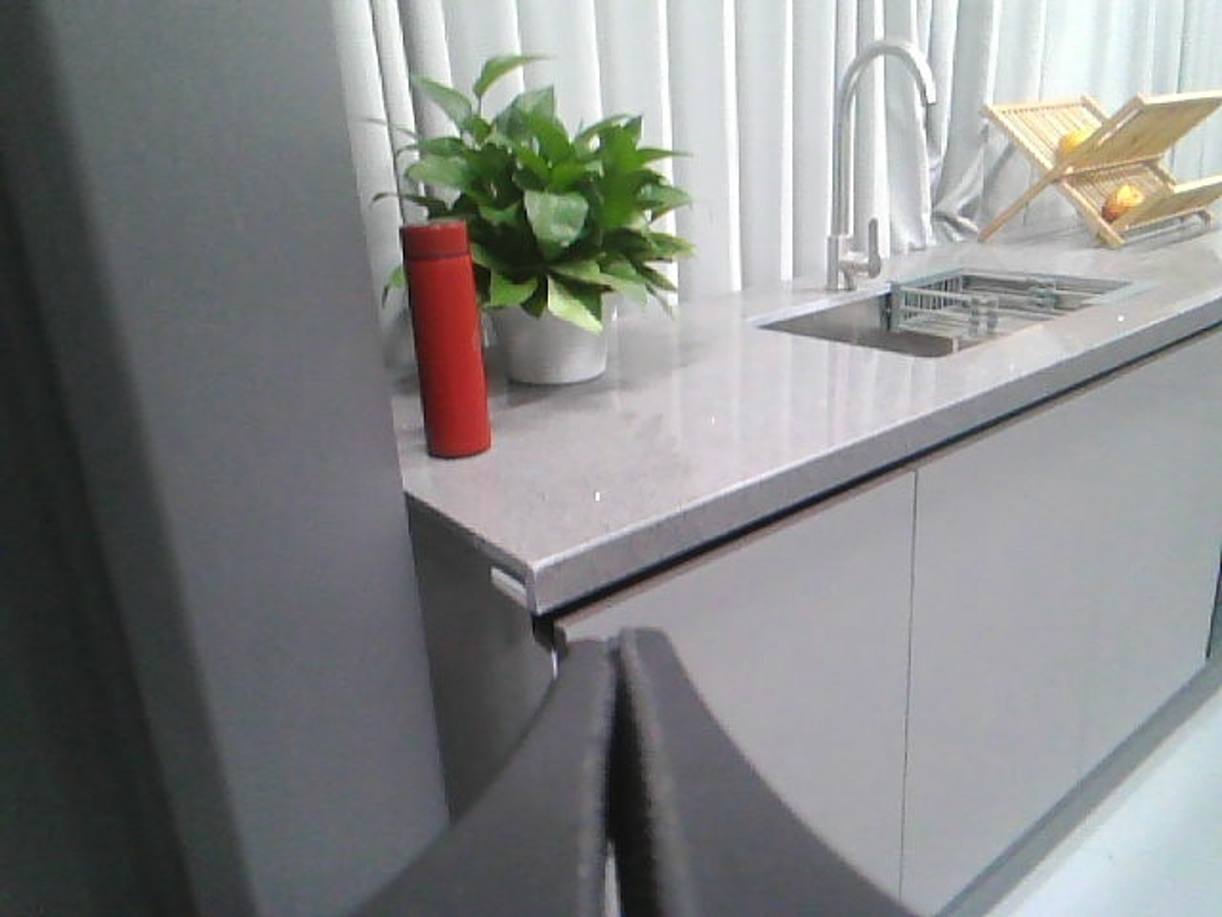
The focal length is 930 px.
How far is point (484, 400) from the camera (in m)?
0.96
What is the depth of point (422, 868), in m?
0.07
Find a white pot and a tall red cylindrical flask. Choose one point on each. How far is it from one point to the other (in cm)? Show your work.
White pot: pixel (554, 352), depth: about 116.5 cm
Tall red cylindrical flask: pixel (447, 339), depth: about 91.3 cm
Difference in the image plane: about 8.8 cm
Depth difference = 116.5 - 91.3 = 25.2 cm
Distance = sqrt(difference in the image plane^2 + depth difference^2) = sqrt(8.8^2 + 25.2^2) = 26.7 cm
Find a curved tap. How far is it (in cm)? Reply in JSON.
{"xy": [842, 172], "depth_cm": 174.2}
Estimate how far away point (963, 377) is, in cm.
111.4
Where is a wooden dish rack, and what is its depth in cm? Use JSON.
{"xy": [1117, 153], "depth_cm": 193.2}
